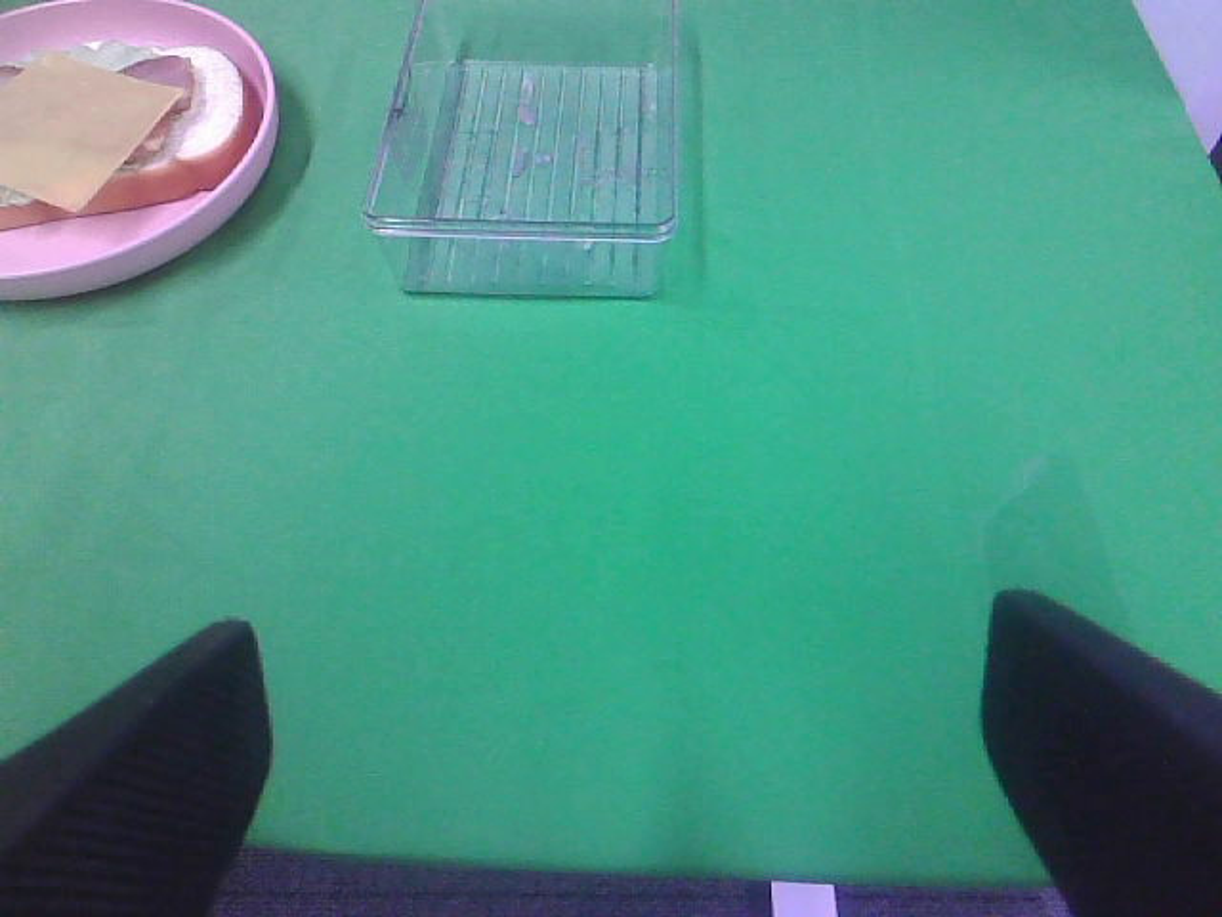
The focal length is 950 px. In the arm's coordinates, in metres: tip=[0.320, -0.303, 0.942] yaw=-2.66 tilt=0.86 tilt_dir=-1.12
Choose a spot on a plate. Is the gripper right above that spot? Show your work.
Plate: pixel (115, 258)
Where the gripper would land: (568, 839)
Offset right in the picture ≈ -0.198 m
Offset up in the picture ≈ 0.231 m
Picture right, in the arm's axes = (cos(yaw), sin(yaw)) = (cos(-2.66), sin(-2.66)) = (-0.886, -0.463)
Picture up, in the arm's axes = (-sin(yaw), cos(yaw)) = (0.463, -0.886)
Move = offset right × picture right + offset up × picture up = -0.198 × (-0.886, -0.463) + 0.231 × (0.463, -0.886) = (0.282, -0.113) m
Goal = tip + move = (0.320, -0.303) + (0.282, -0.113) = (0.602, -0.416) m
Distance to move = √(0.282² + (-0.113)²) = 0.304 m
Lined up (within 0.02 m)? 0.304 ≥ 0.02, so no
